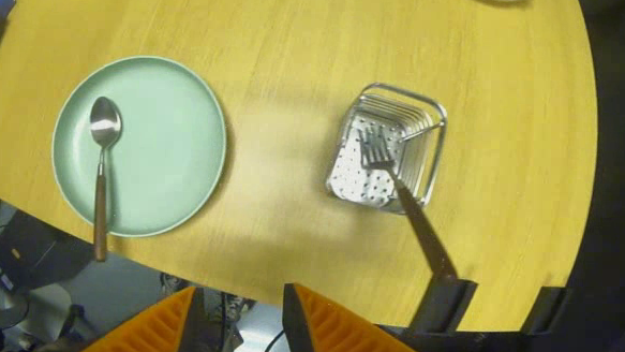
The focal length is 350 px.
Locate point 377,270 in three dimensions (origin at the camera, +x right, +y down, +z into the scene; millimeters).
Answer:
(71, 112, 350)

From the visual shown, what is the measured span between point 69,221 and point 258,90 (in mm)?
284

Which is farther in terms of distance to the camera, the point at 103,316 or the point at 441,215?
the point at 103,316

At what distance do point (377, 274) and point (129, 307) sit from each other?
1168mm

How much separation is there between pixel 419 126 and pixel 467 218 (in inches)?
4.99

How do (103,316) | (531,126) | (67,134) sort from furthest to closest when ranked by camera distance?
(103,316)
(531,126)
(67,134)

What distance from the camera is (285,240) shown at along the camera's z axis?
1.147 feet

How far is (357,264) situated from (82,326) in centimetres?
133.0

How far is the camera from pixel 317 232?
351 millimetres

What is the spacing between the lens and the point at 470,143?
0.36 meters

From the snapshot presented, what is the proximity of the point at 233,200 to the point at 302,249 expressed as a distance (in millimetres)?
91

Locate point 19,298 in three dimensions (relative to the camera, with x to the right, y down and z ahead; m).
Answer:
(-1.178, 0.642, 1.014)

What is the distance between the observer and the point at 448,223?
354 millimetres

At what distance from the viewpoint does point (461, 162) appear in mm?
360

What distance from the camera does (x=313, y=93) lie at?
0.36m

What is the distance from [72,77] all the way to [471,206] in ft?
1.65

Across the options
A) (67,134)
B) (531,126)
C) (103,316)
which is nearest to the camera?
(67,134)

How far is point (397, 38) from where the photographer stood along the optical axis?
0.37 meters

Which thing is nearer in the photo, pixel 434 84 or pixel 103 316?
pixel 434 84

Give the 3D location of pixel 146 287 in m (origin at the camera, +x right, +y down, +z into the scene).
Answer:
(-0.587, 0.485, 1.134)

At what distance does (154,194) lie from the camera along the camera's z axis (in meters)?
0.34

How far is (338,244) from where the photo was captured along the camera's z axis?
35.1 cm

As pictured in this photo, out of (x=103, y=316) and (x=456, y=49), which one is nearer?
(x=456, y=49)
